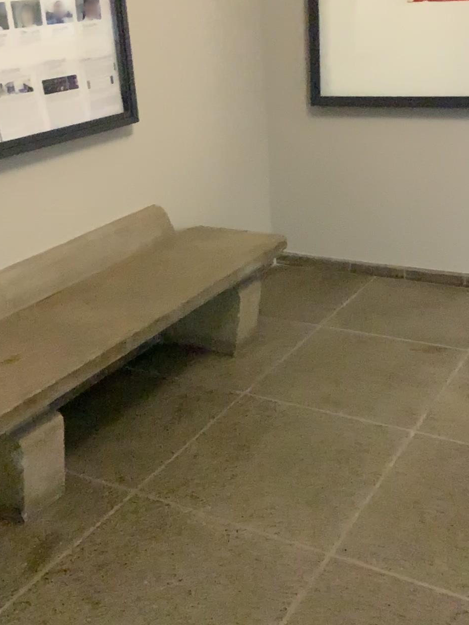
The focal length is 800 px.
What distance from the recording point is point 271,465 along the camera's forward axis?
2634 mm

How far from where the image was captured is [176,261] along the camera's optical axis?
3.17 metres

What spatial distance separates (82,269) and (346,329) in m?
1.21

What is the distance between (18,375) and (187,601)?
0.80 meters

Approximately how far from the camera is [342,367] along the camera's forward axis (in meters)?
3.22

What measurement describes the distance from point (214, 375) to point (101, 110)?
1.14 meters

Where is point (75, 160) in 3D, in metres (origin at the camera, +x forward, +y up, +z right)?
(3.02, 0.58, -0.60)

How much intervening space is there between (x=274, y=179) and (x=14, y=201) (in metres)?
1.84

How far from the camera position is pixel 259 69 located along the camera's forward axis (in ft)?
13.4

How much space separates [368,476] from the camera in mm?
2523

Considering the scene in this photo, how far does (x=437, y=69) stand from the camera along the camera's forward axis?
11.9ft

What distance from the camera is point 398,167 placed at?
3.90 meters

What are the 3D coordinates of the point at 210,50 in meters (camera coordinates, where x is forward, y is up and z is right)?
(3.70, 1.22, -0.11)

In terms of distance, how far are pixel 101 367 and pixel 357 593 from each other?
1.01m

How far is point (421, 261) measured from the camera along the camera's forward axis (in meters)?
4.02

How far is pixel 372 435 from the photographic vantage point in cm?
275

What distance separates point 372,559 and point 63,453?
114 cm

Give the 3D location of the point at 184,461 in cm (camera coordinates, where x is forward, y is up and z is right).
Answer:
(269, -50, -17)
